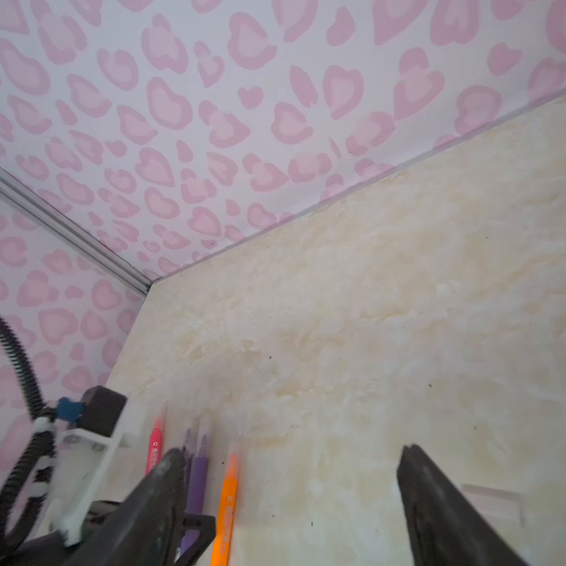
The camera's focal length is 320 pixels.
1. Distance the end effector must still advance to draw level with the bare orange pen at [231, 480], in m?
0.151 m
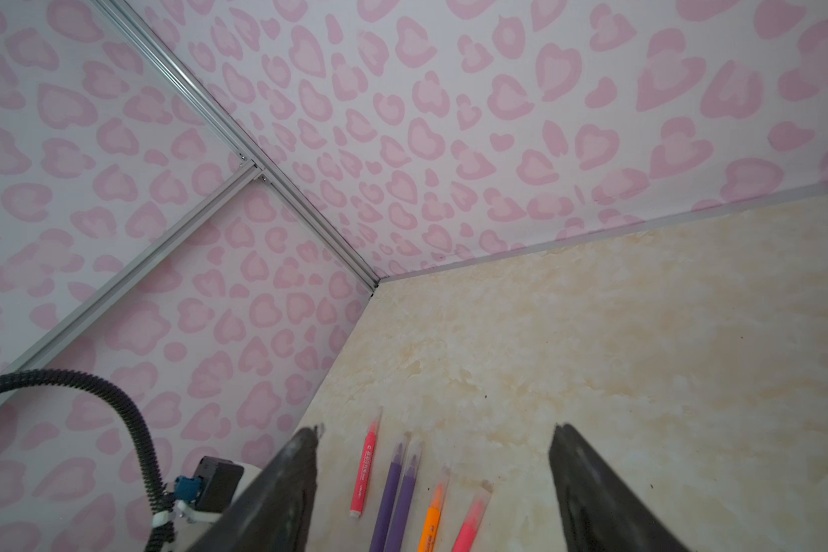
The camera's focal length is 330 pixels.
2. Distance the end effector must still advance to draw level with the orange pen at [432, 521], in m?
0.146 m
